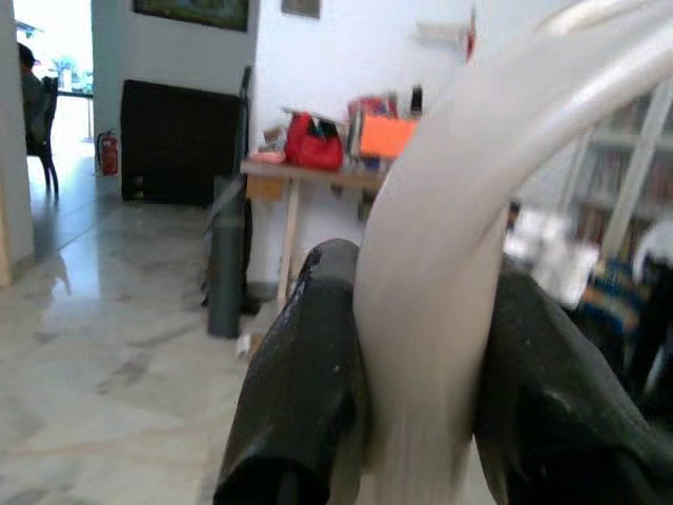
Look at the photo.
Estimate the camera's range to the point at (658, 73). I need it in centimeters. approx. 6.1cm
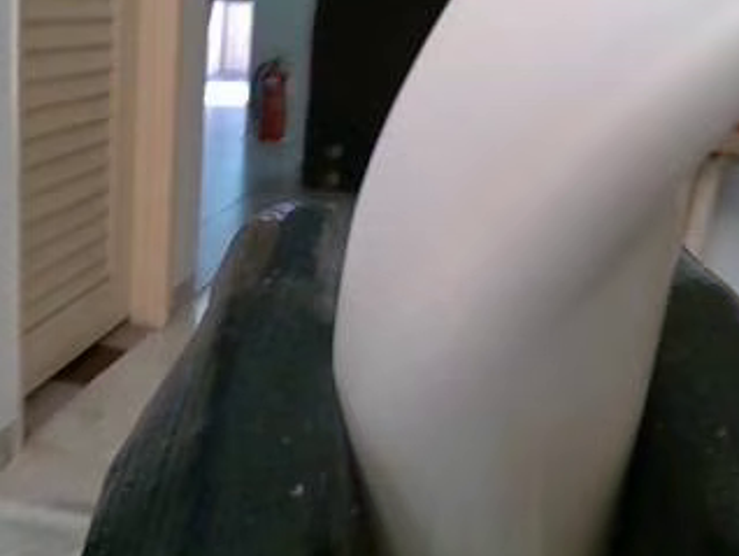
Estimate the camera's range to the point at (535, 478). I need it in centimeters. approx. 6.2cm
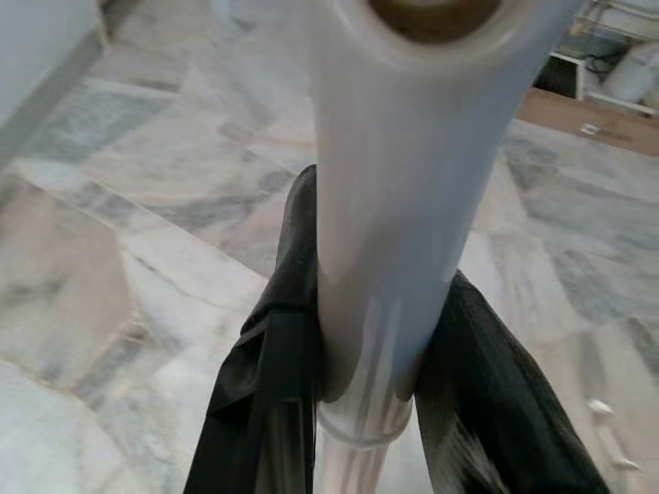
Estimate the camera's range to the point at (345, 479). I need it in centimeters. approx. 10.9cm
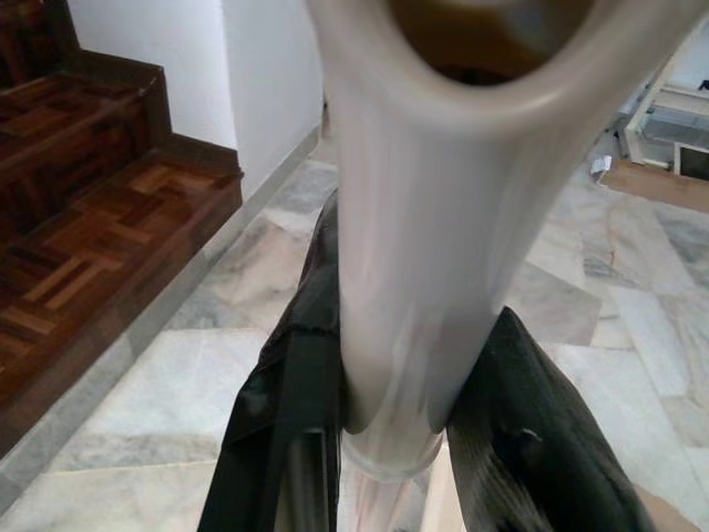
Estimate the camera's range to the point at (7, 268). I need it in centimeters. approx. 85.8cm
